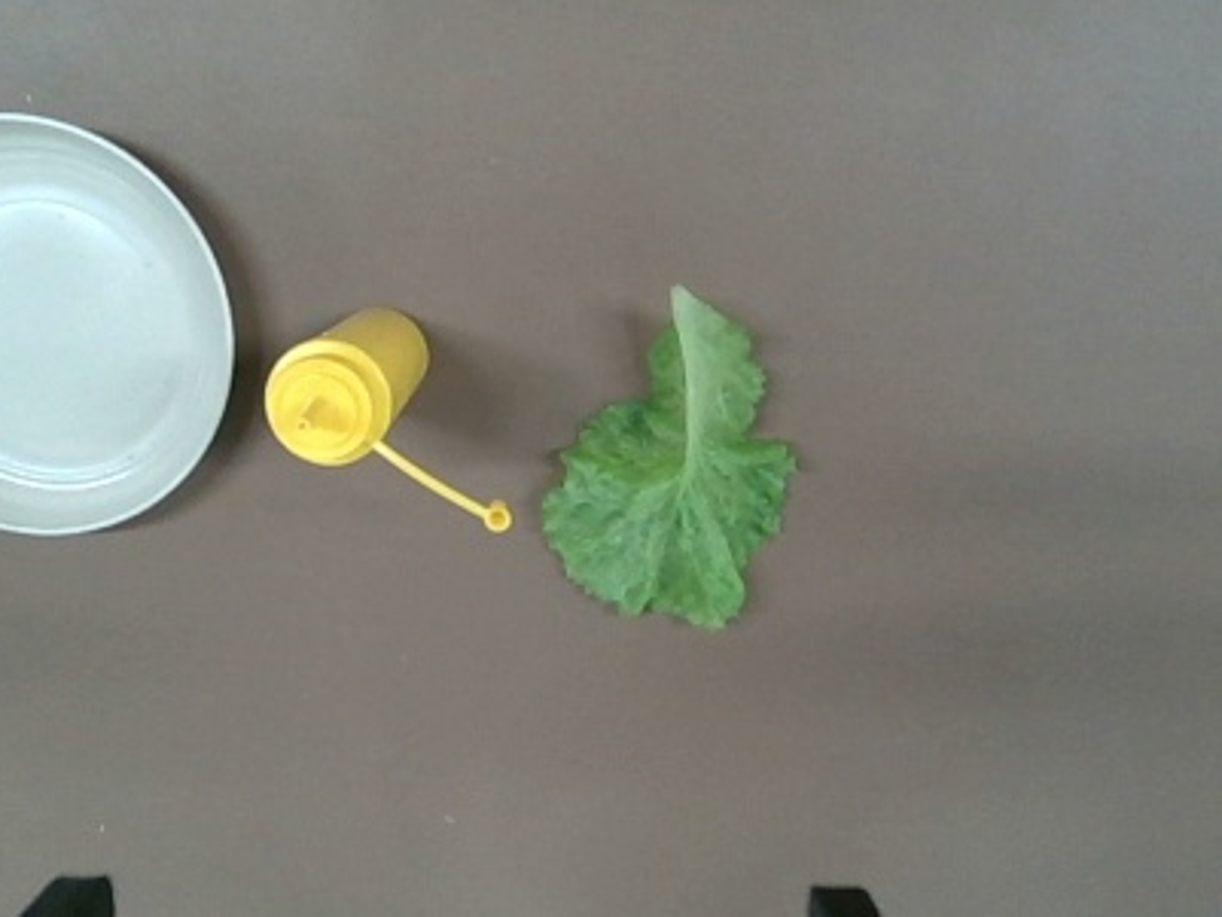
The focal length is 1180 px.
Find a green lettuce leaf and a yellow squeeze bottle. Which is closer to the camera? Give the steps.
Green lettuce leaf: pixel (659, 510), depth: about 57.4 cm
Yellow squeeze bottle: pixel (342, 385), depth: about 42.6 cm
Compare the depths: 42.6 < 57.4
Closer to the camera: yellow squeeze bottle
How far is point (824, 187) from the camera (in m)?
0.552
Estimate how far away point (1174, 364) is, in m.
0.568
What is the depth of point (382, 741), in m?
0.630
